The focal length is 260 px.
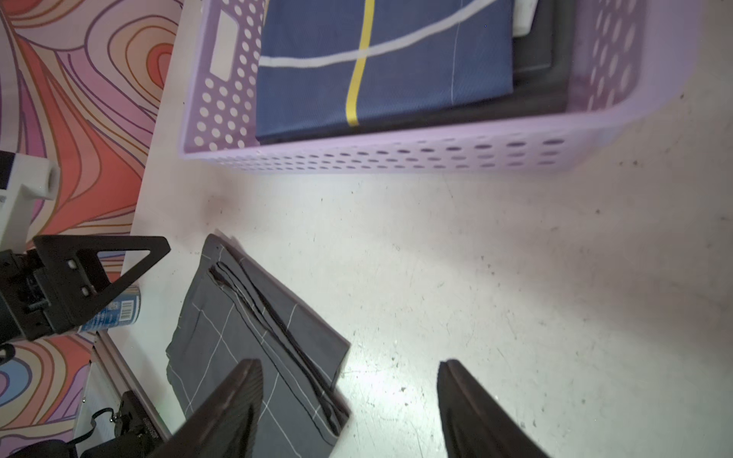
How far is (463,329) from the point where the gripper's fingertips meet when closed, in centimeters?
10.8

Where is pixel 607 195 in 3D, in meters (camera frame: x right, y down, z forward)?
(0.144, -0.018, 0.147)

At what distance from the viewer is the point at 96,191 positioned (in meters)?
0.496

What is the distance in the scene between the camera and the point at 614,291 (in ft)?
0.457

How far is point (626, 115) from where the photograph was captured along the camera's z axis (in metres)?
0.087

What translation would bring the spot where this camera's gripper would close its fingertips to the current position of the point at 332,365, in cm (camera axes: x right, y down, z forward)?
(-2.2, 5.9, 12.5)

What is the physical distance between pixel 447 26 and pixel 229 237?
1.001ft

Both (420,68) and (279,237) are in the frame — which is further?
(279,237)

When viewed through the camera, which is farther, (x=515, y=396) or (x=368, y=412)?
(x=368, y=412)

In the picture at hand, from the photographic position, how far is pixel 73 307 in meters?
0.197

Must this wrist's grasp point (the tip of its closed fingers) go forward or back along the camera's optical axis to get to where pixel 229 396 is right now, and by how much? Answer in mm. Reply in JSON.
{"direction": "back", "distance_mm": 20}

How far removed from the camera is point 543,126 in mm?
101

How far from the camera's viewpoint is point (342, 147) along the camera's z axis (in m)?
0.159

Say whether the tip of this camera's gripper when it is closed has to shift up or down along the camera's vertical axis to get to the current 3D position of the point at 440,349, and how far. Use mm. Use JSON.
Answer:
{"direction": "down", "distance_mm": 29}

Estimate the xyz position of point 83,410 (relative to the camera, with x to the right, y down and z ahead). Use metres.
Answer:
(-0.540, 0.335, 0.506)

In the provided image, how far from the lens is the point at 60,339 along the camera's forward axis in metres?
0.482

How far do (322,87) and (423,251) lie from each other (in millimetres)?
147

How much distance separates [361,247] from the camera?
0.226 m

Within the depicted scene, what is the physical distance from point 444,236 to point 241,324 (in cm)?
22.9

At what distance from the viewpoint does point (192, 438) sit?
6.1 centimetres

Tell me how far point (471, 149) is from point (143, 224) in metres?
0.571

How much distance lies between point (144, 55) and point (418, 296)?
2.246 feet

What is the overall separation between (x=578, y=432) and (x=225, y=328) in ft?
1.022

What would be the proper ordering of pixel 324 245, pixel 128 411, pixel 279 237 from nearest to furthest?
pixel 324 245, pixel 279 237, pixel 128 411

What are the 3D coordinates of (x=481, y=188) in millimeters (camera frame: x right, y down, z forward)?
(88, -27, 182)

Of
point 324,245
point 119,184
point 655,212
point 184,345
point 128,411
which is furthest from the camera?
point 119,184

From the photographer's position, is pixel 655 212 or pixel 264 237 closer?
pixel 655 212
